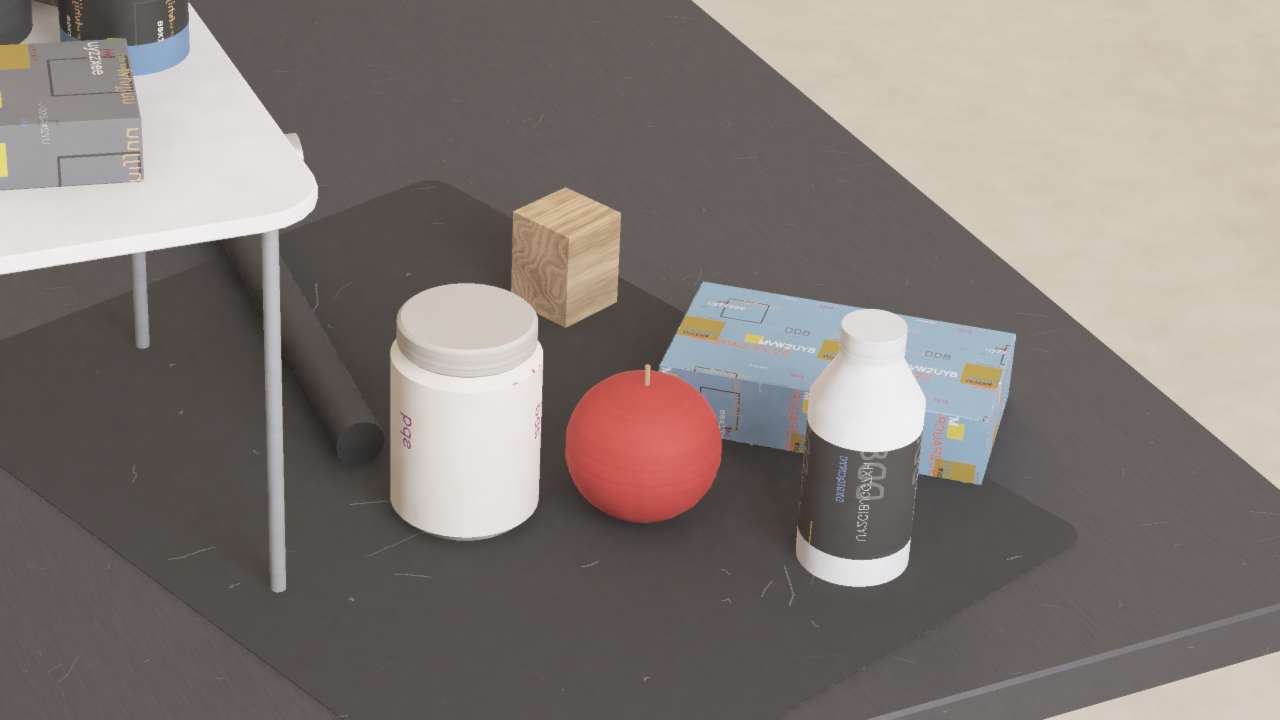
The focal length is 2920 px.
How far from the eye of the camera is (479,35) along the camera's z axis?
1878 millimetres

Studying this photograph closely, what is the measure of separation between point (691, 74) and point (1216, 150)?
1.570m

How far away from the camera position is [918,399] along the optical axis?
133.5 cm

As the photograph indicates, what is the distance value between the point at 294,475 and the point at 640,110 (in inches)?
17.95

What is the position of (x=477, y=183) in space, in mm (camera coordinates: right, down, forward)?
(-95, -103, 1701)

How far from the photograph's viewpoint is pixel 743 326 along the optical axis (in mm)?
1494

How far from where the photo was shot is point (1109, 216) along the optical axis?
3.135 m

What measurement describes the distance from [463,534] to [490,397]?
7.6cm

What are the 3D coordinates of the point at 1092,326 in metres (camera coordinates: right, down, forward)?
(0.453, -0.034, 2.928)

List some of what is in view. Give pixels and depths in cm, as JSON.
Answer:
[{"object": "jar", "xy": [465, 411], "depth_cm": 134.0}, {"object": "box", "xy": [795, 341], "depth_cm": 148.3}]

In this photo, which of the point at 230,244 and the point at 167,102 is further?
the point at 230,244

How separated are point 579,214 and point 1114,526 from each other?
0.335 meters

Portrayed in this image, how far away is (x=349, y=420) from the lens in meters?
1.425

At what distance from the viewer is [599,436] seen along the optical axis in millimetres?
1368

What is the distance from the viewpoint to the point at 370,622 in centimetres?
132.4

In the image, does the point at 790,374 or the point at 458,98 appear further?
the point at 458,98

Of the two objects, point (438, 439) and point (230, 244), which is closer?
point (438, 439)

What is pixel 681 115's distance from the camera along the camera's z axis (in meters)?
1.790
